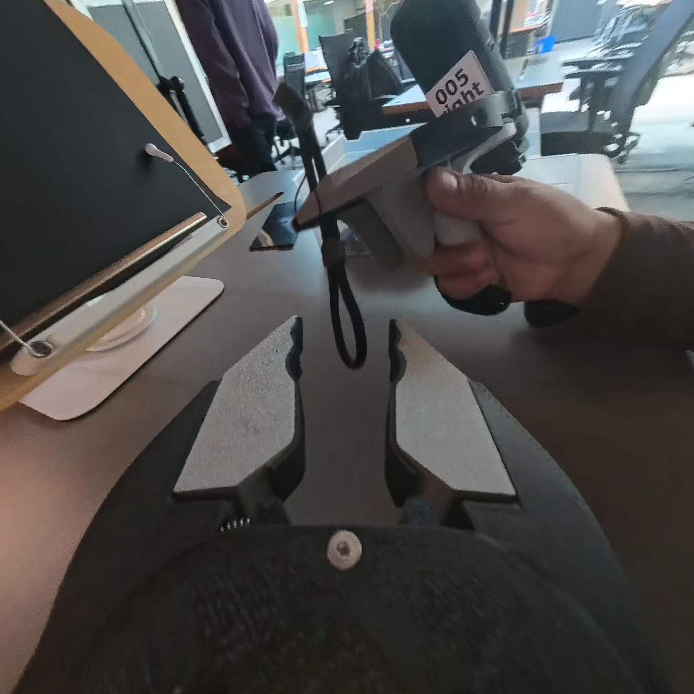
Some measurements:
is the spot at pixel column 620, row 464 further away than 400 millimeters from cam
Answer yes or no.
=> no
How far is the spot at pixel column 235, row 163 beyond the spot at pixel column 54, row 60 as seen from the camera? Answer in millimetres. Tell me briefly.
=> 1367 millimeters farther.
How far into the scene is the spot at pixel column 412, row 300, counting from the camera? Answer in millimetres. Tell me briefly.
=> The spot at pixel column 412, row 300 sits about 313 millimeters away.
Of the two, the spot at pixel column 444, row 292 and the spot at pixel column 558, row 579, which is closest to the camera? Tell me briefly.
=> The spot at pixel column 558, row 579 is the nearer one.
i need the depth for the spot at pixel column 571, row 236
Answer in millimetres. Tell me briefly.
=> 177 millimeters, roughly.
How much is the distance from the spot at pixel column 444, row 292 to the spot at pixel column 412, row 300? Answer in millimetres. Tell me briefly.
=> ~100 millimeters
